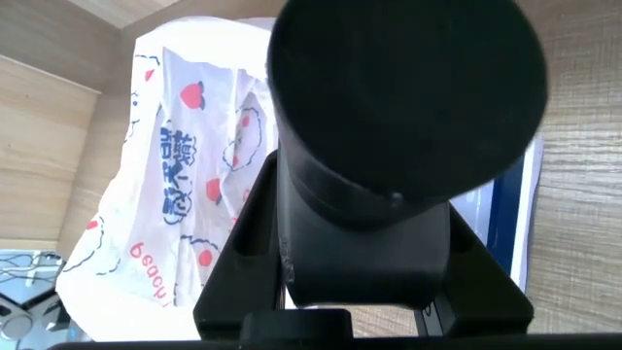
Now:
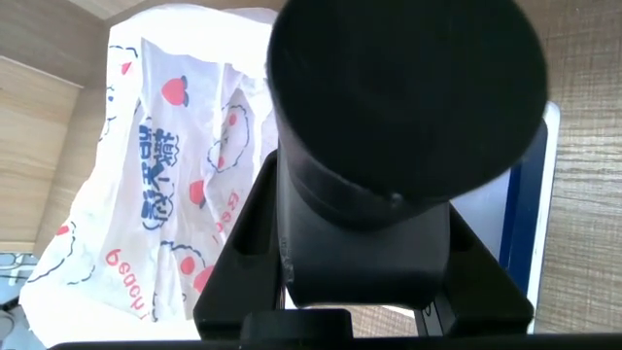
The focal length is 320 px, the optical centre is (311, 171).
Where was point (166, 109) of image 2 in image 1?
[185, 112]
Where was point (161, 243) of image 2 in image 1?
[181, 237]
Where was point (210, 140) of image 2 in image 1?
[225, 141]
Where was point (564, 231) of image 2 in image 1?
[550, 217]
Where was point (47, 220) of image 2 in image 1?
[69, 219]
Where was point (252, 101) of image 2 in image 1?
[264, 104]
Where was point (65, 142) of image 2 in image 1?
[85, 145]
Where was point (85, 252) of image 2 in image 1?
[111, 245]
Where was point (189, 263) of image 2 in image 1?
[206, 256]
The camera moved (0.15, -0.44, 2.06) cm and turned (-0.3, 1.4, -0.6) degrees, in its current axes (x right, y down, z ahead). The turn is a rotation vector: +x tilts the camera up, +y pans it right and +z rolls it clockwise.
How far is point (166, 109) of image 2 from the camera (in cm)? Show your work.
Match in image 1: (185, 112)
Lens distortion: small
Without the rotation = (185, 112) rotated by (0.3, -1.4, 0.6) degrees = (176, 108)
Shift in x = 176 − 166 = 10 px
Pixels from centre = 176 − 311 = -135 px
Depth = (focal length × move right − pixels from centre × move ahead) / shift = (320 × 0.15 − (-135) × 2.06) / 10 = (48 − (-278.1)) / 10 = 326.1 / 10 = 32.6 cm
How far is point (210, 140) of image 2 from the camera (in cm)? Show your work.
Match in image 1: (225, 141)
Lens distortion: small
Without the rotation = (225, 141) rotated by (0.3, -1.4, 0.6) degrees = (217, 138)
Shift in x = 217 − 210 = 7 px, too small to triangulate
Depth ≈ 33.2 cm
